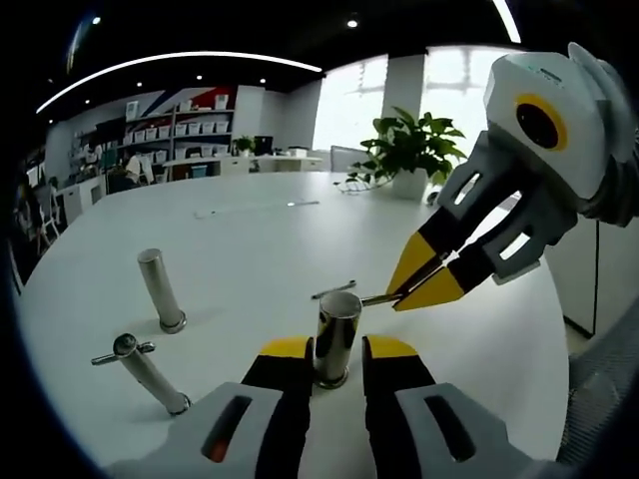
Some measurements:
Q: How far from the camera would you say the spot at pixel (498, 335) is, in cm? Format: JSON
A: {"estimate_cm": 15.2}
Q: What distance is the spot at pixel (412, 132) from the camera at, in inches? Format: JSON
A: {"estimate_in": 26.3}
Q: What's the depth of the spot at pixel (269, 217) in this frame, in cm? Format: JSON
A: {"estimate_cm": 38.4}
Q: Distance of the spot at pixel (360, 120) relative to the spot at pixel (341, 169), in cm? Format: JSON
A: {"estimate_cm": 204.6}
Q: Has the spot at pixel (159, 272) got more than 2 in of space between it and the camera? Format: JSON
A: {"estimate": true}
